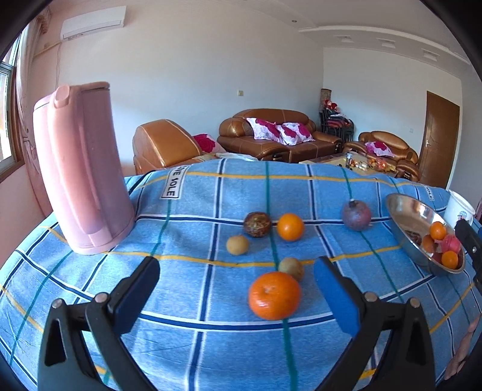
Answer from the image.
Suppose a bug flipped the camera feed horizontally. Would the pink kettle then show up to the left or right of the purple fruit at (356, 215)?
[A] left
[B] right
=> B
Looking from the bottom of the picture upward, is the small brown fruit at (291, 268) seen earlier than the pink kettle?
[A] yes
[B] no
=> A
In this photo, which way should my eyes move to go from the dark mottled fruit at (257, 224) to the pink kettle, right or left?
[A] right
[B] left
=> B
In 'the small brown fruit at (291, 268) is ___ the camera than the pink kettle', which phrase, closer to or farther from, would make the sentence wrong?
[A] farther from
[B] closer to
=> B
